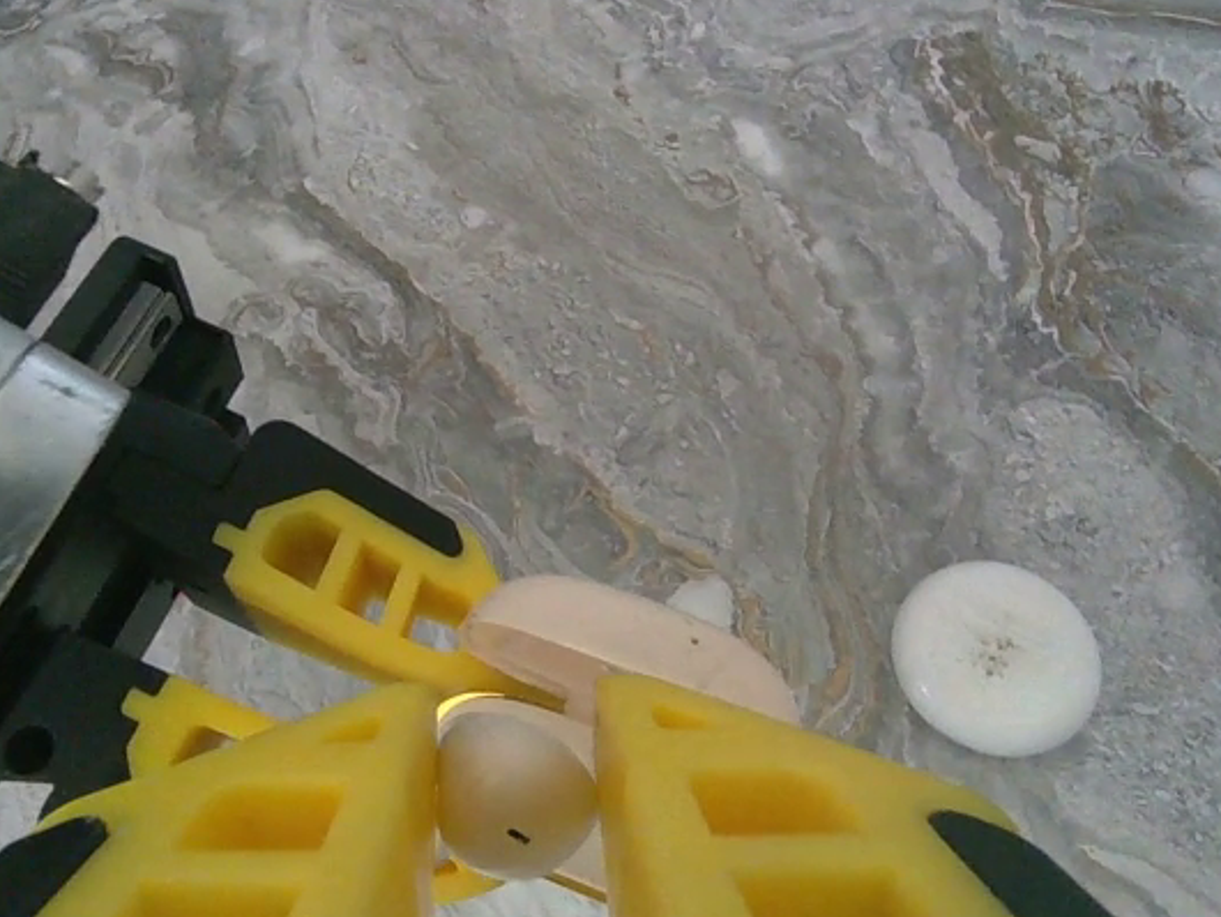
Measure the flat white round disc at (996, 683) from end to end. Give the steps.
Physical size ≈ 4.8 cm
Edge pixels: (996, 563), (996, 754)
Size in the image = 754 − 563 = 191 px
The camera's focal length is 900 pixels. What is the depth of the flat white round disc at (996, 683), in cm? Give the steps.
Distance = focal length × physical size / size in the image = 900 × 4.8 / 191 = 22.6 cm
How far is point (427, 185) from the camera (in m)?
0.380
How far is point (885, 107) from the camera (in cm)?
34.2
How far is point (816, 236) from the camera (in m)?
0.323
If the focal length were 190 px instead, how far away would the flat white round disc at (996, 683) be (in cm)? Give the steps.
Distance = focal length × physical size / size in the image = 190 × 4.8 / 191 = 4.8 cm
